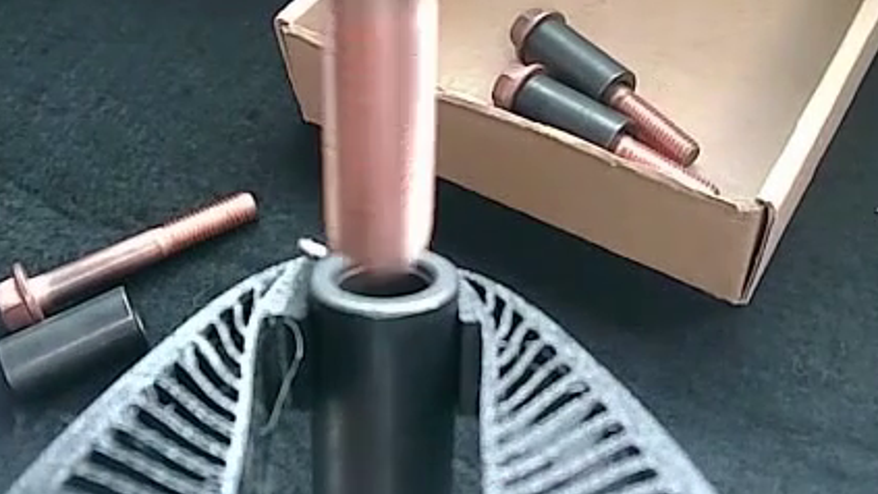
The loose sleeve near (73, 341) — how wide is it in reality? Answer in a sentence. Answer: It's about 1.9 cm across.
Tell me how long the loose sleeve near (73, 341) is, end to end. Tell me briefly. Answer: About 3.7 cm.
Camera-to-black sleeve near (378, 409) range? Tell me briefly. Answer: Maybe 11.8 cm.
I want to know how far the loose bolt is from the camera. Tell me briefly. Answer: Close to 28.1 cm.
